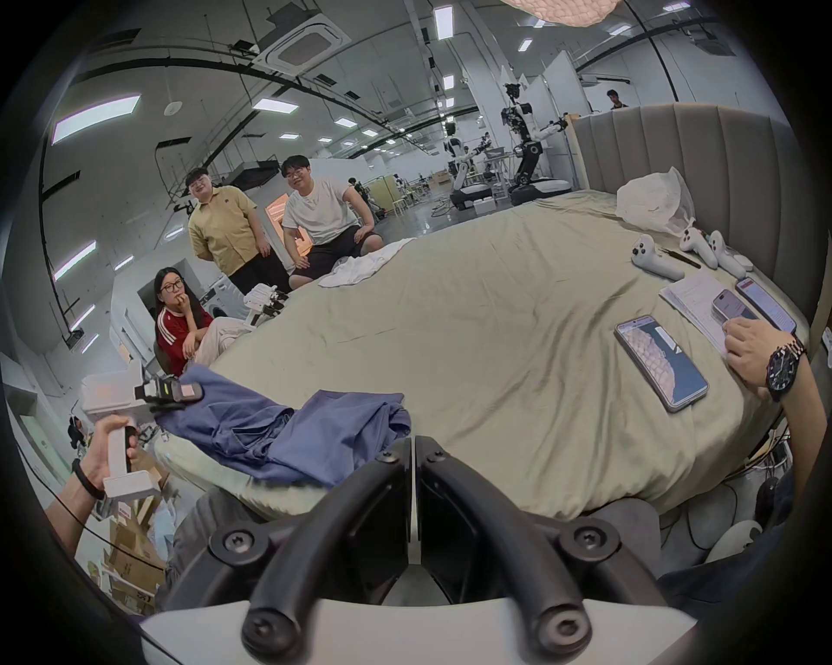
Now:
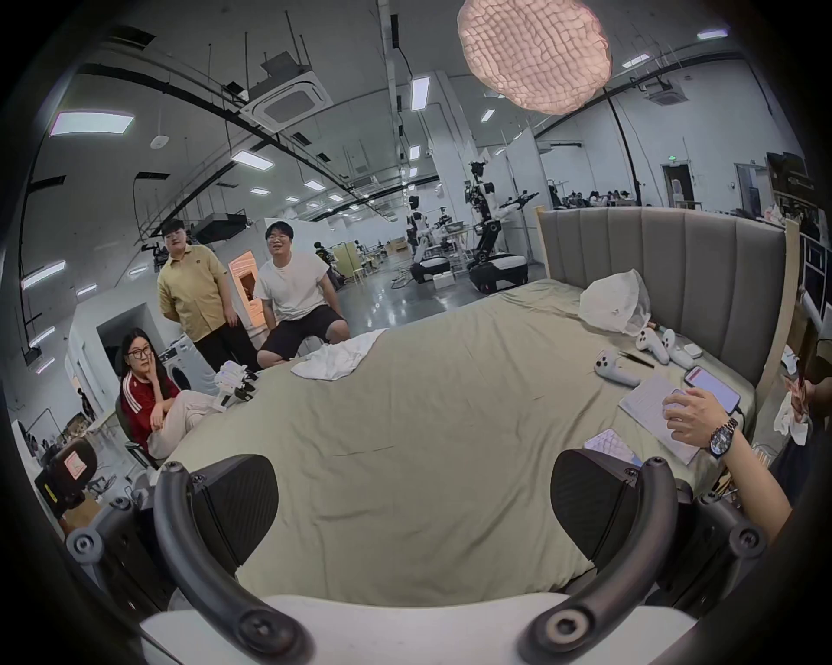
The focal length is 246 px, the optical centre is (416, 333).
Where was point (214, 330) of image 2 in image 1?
[247, 262]
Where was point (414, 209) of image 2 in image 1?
[450, 135]
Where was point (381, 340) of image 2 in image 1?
[406, 246]
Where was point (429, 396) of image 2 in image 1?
[443, 283]
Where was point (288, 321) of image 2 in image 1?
[320, 245]
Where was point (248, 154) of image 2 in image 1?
[270, 101]
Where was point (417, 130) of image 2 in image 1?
[449, 60]
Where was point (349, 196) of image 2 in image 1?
[384, 131]
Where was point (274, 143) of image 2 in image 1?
[296, 86]
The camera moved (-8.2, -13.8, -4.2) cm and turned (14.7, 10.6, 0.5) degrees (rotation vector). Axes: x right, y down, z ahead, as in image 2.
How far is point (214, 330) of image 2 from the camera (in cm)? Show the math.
In image 1: (247, 262)
Lens distortion: too large to triangulate
Estimated depth ~ 142.4 cm
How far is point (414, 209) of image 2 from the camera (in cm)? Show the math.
In image 1: (450, 135)
Lens distortion: too large to triangulate
Estimated depth ~ 397.6 cm
